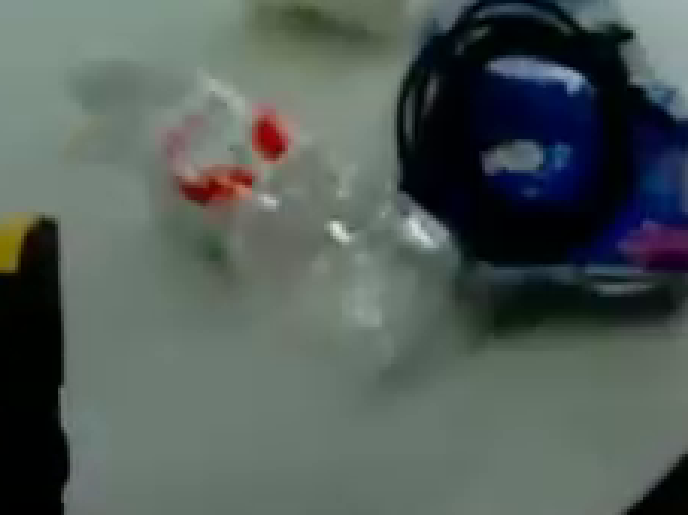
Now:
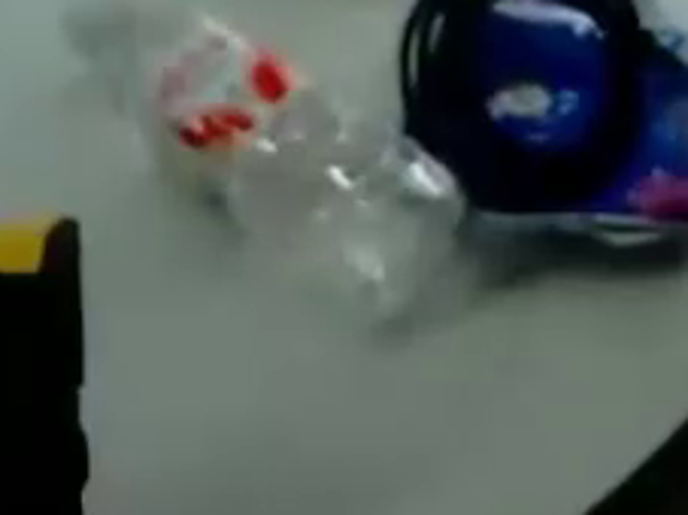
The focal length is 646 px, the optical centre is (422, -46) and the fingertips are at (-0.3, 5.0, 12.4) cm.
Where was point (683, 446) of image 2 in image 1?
[679, 480]
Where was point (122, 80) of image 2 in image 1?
[124, 137]
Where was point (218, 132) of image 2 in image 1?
[220, 189]
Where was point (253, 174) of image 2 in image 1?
[253, 228]
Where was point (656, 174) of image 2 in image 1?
[647, 225]
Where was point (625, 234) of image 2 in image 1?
[617, 284]
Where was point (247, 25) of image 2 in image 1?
[247, 86]
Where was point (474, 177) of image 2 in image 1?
[469, 231]
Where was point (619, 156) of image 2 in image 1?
[611, 209]
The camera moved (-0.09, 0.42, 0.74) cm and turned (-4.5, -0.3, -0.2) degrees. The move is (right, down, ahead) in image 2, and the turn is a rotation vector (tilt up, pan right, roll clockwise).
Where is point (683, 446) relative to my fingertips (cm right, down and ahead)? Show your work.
Match in image 1: (679, 480)
Lens distortion: too large to triangulate
Estimated depth: about 16.0 cm
Right of the camera: about 9.0 cm
Down from the camera: about 17.0 cm
Offset = (right, down, depth) - fingertips = (9.0, 17.0, 16.0) - (-0.3, 5.0, 12.4) = (9.3, 12.0, 3.6) cm
If I closed now, would that point be between the fingertips? no
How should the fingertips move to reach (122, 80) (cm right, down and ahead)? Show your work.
Match in image 1: (124, 137)
Lens distortion: too large to triangulate
Estimated depth: about 25.4 cm
Right of the camera: about -13.0 cm
Down from the camera: about 5.5 cm
Offset = (right, down, depth) - fingertips = (-13.0, 5.5, 25.4) - (-0.3, 5.0, 12.4) = (-12.7, 0.5, 13.0) cm
If I closed now, would that point be between the fingertips? no
